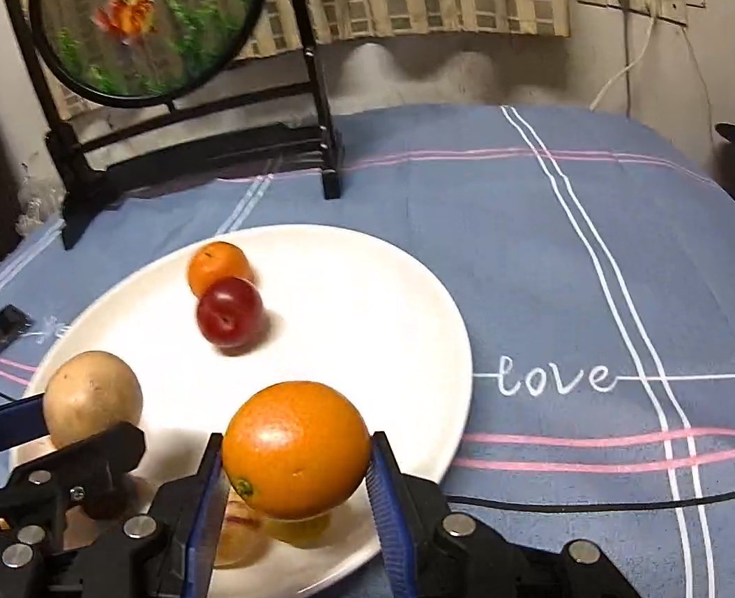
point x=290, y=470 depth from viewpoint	0.089 m
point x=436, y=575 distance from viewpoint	0.063 m
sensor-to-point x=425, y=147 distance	0.453 m
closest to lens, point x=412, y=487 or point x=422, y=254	point x=412, y=487
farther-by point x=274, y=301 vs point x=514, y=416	0.084 m
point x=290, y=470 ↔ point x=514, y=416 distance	0.138 m
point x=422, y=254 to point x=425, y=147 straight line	0.203 m
